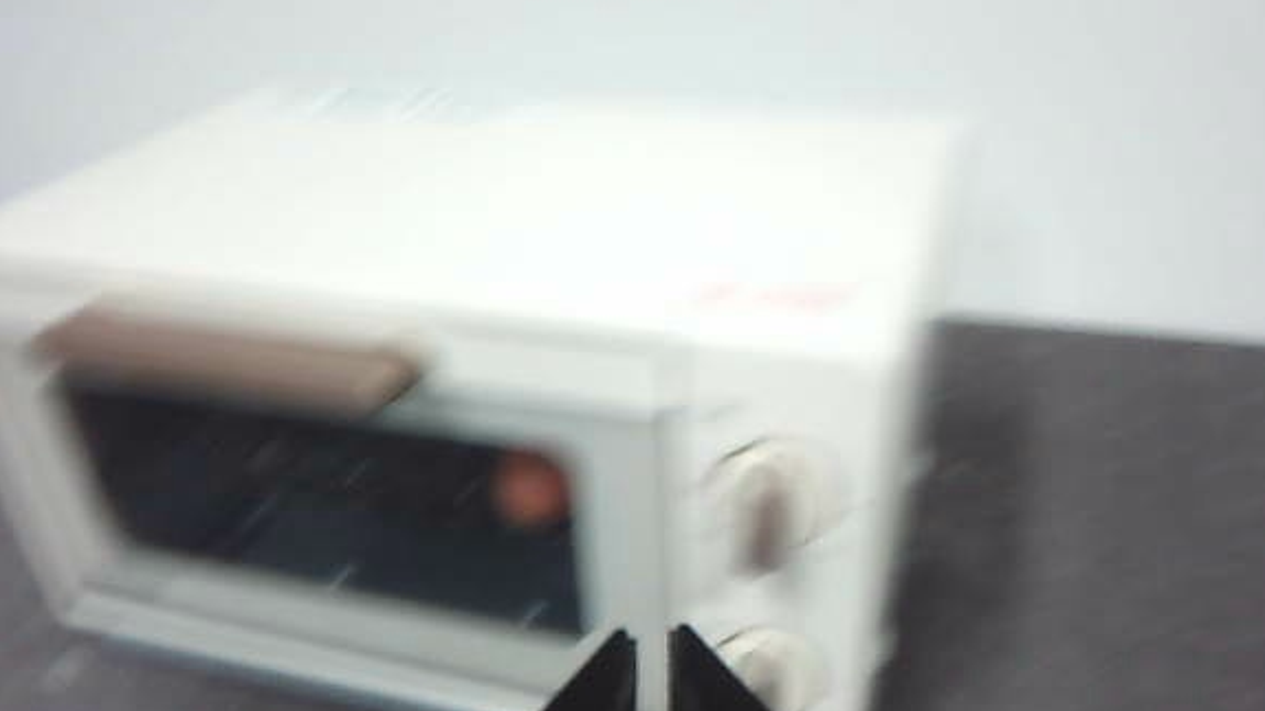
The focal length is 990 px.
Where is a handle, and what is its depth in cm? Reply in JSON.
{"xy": [148, 351], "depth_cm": 31.8}
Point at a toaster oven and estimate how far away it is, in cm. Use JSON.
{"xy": [361, 395], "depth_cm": 29.6}
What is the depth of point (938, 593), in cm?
47.9
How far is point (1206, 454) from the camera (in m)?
0.564
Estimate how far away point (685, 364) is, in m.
0.285
